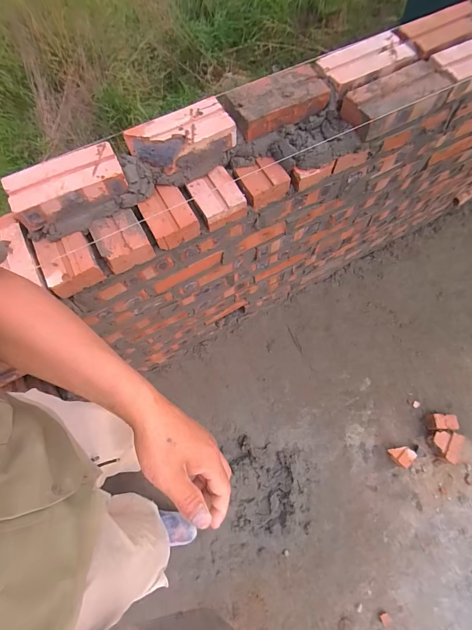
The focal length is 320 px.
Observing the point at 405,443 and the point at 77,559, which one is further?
the point at 405,443

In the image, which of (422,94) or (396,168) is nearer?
(422,94)

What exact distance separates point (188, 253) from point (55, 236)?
10.30 inches

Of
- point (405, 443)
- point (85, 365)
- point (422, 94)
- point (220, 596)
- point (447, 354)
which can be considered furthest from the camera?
point (447, 354)

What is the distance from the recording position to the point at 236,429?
46.62 inches

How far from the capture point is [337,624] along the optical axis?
0.995 m

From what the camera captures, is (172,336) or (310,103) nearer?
(310,103)

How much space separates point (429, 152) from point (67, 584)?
111.3 cm

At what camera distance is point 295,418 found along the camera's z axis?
3.909ft

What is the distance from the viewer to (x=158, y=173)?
2.097 feet

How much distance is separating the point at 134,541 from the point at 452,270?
1.506m

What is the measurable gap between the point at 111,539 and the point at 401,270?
1.374 metres

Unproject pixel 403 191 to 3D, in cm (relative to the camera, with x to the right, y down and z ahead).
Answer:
(52.7, -38.8, 99.8)

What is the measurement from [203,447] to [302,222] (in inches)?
26.79

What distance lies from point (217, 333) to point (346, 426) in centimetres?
59.9

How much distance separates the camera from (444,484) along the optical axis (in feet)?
3.616

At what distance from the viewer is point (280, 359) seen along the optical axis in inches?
49.50

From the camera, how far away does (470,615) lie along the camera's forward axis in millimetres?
993

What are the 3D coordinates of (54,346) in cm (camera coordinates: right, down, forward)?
(-17.2, 3.0, 30.0)

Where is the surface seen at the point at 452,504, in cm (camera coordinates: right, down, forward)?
(74.7, 65.5, 109.5)

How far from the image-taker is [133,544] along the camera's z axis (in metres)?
0.590

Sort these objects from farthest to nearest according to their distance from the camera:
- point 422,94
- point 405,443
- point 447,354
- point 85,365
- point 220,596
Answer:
point 447,354 > point 405,443 > point 220,596 > point 422,94 > point 85,365

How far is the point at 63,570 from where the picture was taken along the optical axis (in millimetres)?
315
